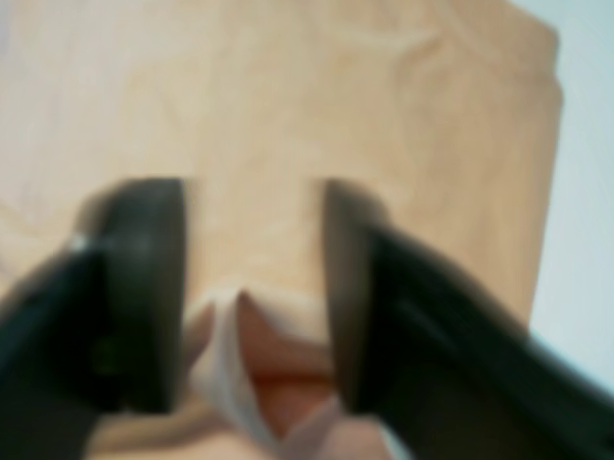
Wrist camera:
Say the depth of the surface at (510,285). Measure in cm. 21.3 centimetres
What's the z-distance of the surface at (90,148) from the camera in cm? 27.6 centimetres
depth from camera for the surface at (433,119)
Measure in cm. 23.9 centimetres
